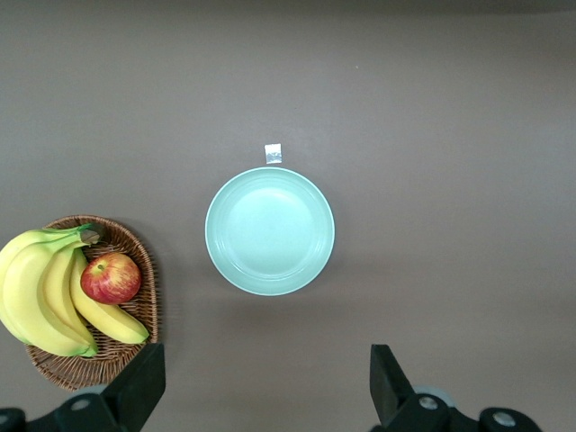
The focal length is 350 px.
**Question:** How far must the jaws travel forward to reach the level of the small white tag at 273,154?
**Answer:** About 38.6 cm.

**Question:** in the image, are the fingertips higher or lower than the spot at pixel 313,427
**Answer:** Higher.

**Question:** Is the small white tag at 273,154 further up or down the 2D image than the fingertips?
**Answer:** Up.

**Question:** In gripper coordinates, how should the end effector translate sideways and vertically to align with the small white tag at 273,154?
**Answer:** 1.8 cm to the left; 13.0 cm up.

